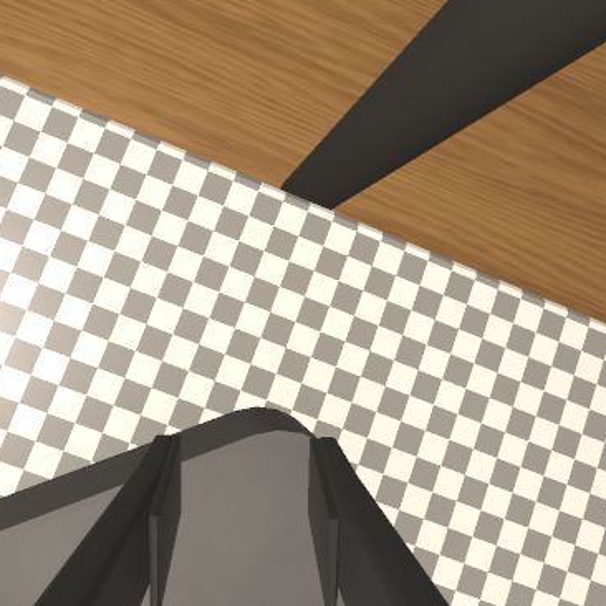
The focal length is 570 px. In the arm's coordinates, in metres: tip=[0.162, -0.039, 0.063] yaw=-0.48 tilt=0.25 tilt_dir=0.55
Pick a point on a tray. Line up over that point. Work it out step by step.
Tray: pixel (217, 603)
Where the gripper would land: (214, 405)
Error right in the image ≈ 0.003 m
Error up in the image ≈ -0.074 m
Image right, in the arm's axes = (cos(yaw), sin(yaw)) = (cos(-0.48), sin(-0.48)) = (0.887, -0.462)
Image up, in the arm's axes = (-sin(yaw), cos(yaw)) = (0.462, 0.887)
Move = error right × image right + error up × image up = 0.003 × (0.887, -0.462) + (-0.074) × (0.462, 0.887) = (-0.032, -0.067) m
Goal = tip + move = (0.162, -0.039) + (-0.032, -0.067) = (0.130, -0.106) m
Distance to move = √((-0.032)² + (-0.067)²) = 0.074 m
Lined up before the move (within 0.02 m)? 0.074 ≥ 0.02, so no
